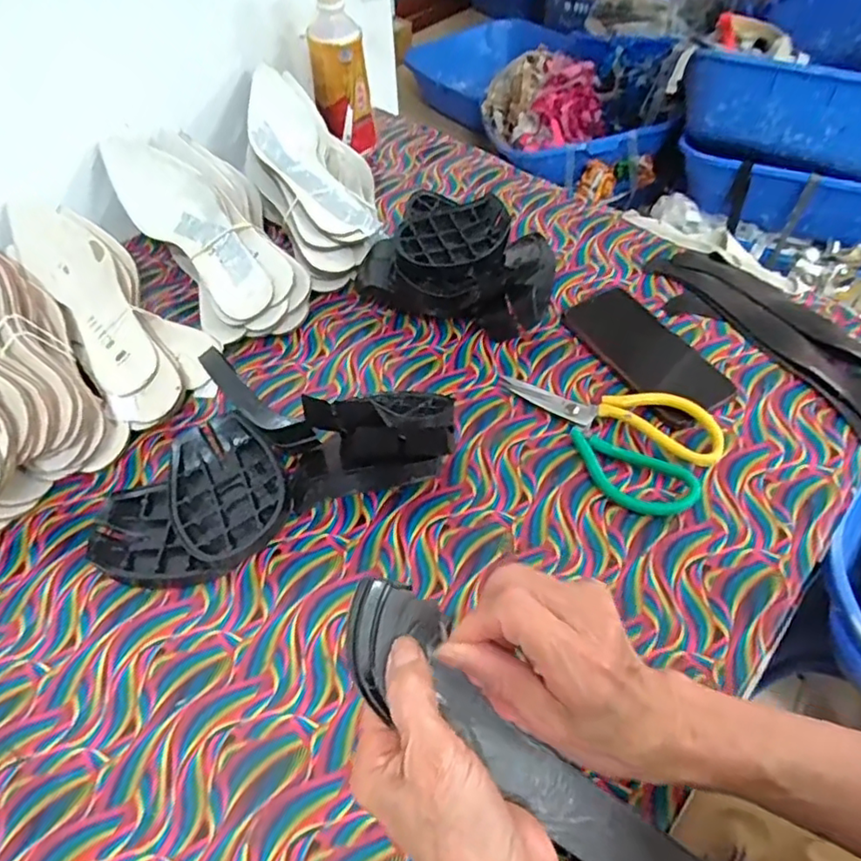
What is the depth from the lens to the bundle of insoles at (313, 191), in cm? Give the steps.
Edges: (252, 76), (366, 257)
Physical size across the view ≈ 23.8 cm
Apparent size = √((366 - 252)² + (257 - 76)²) = 214 px
Focal length ≈ 600 px
Distance from the camera = focal length · physical size / apparent size = 600 · 23.8 / 214 = 66.7 cm
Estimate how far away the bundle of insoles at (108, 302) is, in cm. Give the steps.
Edges: (13, 201), (161, 420)
Physical size across the view ≈ 24.6 cm
Apparent size = √((161 - 13)² + (420 - 201)²) = 264 px
Distance from the camera = focal length · physical size / apparent size = 600 · 24.6 / 264 = 55.9 cm
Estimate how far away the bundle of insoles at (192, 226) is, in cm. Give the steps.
Edges: (141, 137), (275, 334)
Physical size across the view ≈ 24.6 cm
Apparent size = √((275 - 141)² + (334 - 137)²) = 238 px
Distance from the camera = focal length · physical size / apparent size = 600 · 24.6 / 238 = 62.0 cm
